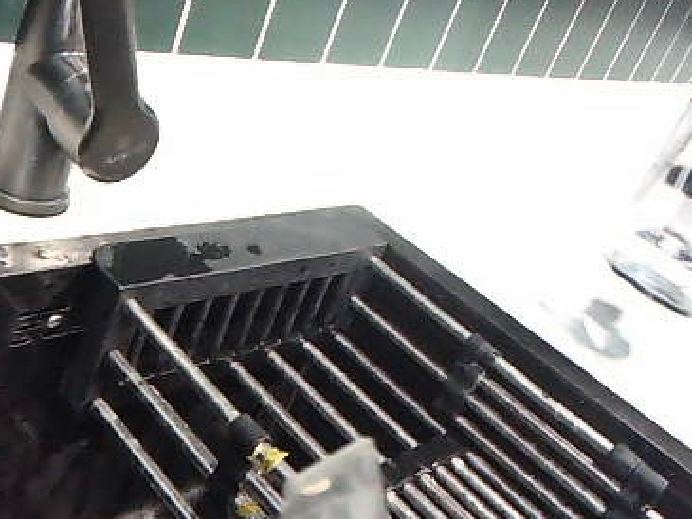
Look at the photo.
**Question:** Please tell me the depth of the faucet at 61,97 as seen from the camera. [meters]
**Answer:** 0.386 meters

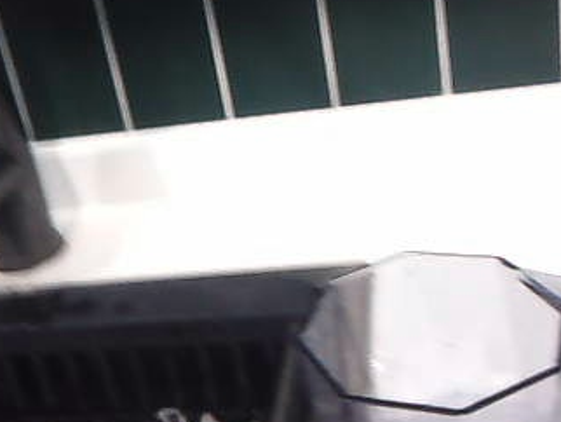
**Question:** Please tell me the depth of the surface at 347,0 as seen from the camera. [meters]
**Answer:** 0.516 meters

